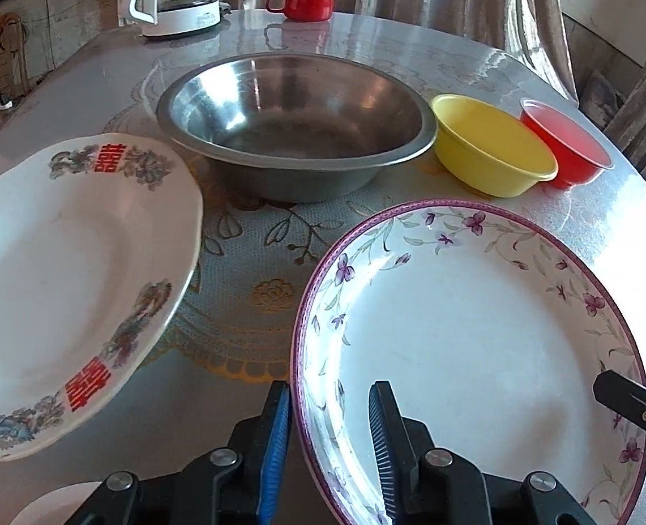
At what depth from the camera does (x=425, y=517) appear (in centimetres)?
6.0

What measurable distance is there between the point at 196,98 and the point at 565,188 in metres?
0.332

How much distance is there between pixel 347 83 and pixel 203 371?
220mm

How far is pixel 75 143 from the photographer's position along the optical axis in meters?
0.176

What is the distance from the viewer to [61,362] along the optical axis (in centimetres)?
12.2

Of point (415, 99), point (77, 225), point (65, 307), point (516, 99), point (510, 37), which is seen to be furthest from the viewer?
point (510, 37)

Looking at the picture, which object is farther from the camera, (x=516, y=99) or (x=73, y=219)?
(x=516, y=99)

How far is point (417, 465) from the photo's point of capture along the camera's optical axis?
74 millimetres

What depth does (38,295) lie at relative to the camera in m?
0.141

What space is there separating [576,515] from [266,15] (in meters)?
0.746

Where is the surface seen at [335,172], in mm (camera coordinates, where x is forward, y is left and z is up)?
(155, -6, 41)

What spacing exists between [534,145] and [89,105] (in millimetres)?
436

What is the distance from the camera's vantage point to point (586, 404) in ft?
0.475

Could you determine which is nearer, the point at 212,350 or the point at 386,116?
the point at 212,350

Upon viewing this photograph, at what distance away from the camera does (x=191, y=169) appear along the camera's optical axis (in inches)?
8.66

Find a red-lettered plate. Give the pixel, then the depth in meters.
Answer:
[48,295], 0.143 meters

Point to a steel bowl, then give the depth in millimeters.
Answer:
(296, 122), 242 millimeters

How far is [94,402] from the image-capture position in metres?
0.089

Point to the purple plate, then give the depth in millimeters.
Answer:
(474,358), 157 millimeters

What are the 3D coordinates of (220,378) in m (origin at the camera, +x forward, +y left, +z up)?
(0.139, 0.044, -0.049)
